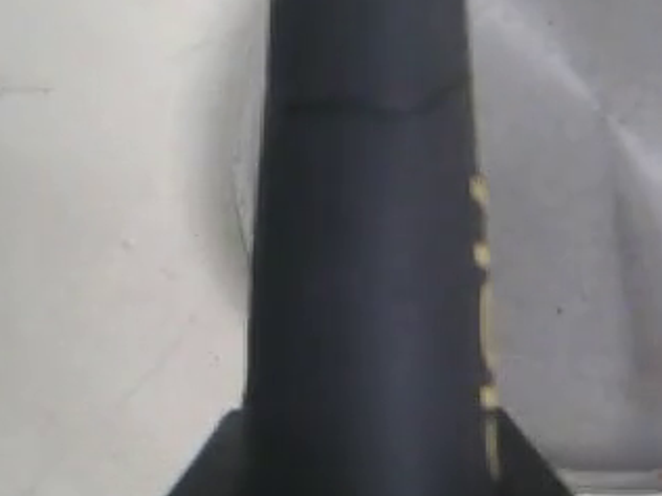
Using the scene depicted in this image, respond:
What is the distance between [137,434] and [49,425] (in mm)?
29

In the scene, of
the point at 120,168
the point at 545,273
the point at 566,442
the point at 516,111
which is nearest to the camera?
the point at 566,442

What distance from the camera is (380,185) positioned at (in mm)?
86

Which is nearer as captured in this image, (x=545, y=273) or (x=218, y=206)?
(x=545, y=273)

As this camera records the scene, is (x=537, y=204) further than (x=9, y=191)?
No

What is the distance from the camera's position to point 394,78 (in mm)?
90

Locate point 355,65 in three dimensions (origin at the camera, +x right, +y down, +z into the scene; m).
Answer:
(0.002, -0.016, 0.090)

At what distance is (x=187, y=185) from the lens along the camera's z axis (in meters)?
0.313

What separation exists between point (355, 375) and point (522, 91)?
211 millimetres

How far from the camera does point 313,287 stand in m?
0.084

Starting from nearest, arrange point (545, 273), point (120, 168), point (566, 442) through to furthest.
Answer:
point (566, 442)
point (545, 273)
point (120, 168)

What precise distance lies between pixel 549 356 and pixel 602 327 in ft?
0.047

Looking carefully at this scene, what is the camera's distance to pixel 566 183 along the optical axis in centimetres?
26.5

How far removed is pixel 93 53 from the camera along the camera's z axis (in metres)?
0.352

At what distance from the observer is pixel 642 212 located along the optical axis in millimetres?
255

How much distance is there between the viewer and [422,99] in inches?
3.54

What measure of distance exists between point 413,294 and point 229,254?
8.51 inches

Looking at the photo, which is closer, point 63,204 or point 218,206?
point 218,206

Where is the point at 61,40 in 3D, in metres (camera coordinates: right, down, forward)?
(-0.094, -0.073, 0.360)

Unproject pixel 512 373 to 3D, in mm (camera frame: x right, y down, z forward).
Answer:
(43, 30, 248)

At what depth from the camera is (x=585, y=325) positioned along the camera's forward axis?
248 mm

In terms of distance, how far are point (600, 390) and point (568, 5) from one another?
0.358ft

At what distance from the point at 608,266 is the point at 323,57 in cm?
17.7
